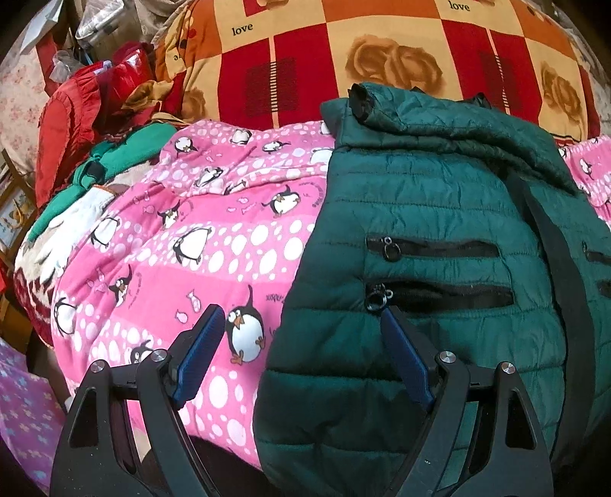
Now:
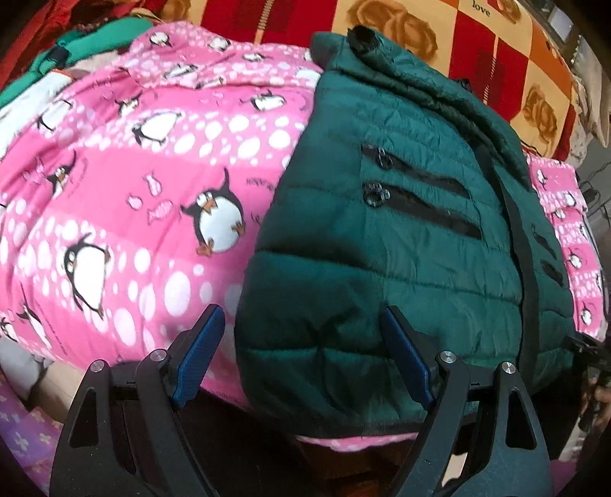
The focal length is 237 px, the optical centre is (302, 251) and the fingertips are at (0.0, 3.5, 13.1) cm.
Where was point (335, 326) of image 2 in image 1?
[327, 428]
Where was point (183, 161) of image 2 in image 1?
[216, 279]
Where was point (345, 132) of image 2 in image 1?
[348, 230]
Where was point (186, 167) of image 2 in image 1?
[218, 285]
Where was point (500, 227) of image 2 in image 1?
[538, 276]
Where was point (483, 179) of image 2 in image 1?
[516, 220]
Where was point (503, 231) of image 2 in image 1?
[542, 279]
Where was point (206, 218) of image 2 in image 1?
[236, 332]
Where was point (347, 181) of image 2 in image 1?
[347, 290]
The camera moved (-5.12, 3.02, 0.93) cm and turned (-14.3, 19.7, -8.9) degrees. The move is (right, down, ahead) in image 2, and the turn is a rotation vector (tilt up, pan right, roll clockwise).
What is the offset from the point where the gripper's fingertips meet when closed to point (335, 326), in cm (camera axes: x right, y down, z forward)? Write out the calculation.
Same point in image 1: (327, 428)
Lens distortion: large, but it has little effect on this depth
Corrected for the turn = (327, 428) rotated by (14.3, -19.7, 8.9) degrees = (225, 349)
Parallax in x = 225 - 335 = -110 px
Pixels from centre = 225 - 302 = -77 px
Depth = (focal length * move right - pixels from centre * move ahead) / parallax = (237 * (-5.12) - (-77) * 0.93) / (-110) = (-1213.44 - (-71.61)) / (-110) = -1141.83 / (-110) = 10.4 cm
Right of the camera = (x - centre x) * depth / focal length = (335 - 302) * 10.4 / 237 = 1.4 cm
Down from the camera = (y - centre y) * depth / focal length = (326 - 251) * 10.4 / 237 = 3.3 cm
Offset = (right, down, depth) - fingertips = (1.4, 3.3, 10.4) - (0.0, 3.5, 13.1) = (1.4, -0.2, -2.7) cm
Between the fingers? maybe
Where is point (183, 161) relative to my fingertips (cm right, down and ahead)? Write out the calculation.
Same point in image 1: (216, 279)
Lens distortion: too large to triangulate
Estimated depth ≈ 15.6 cm
Right of the camera ≈ -9.2 cm
Down from the camera ≈ -6.9 cm
Offset = (right, down, depth) - fingertips = (-9.2, -6.9, 15.6) - (0.0, 3.5, 13.1) = (-9.2, -10.4, 2.5) cm
Between the fingers? no
